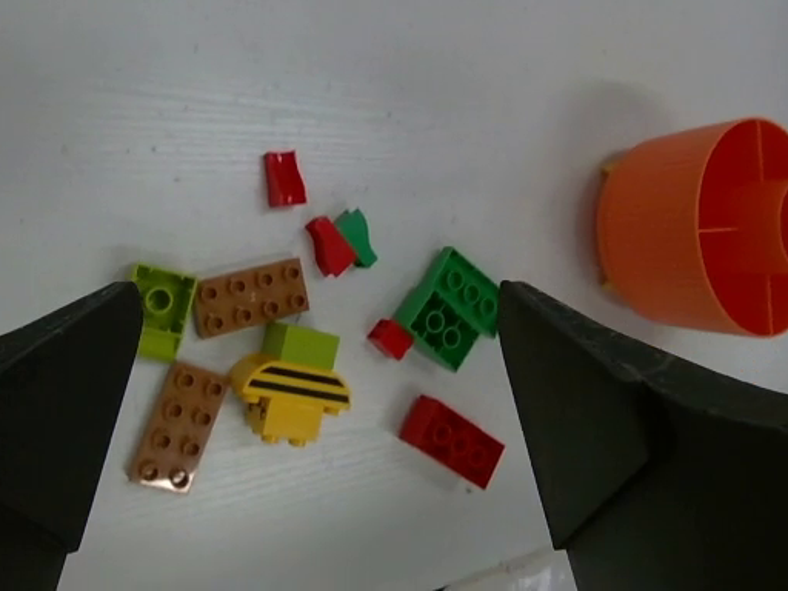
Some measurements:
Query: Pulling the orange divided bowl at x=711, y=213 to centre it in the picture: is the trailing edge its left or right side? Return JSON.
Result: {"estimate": "right"}
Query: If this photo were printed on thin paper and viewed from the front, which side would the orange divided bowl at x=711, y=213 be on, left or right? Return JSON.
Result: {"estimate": "right"}
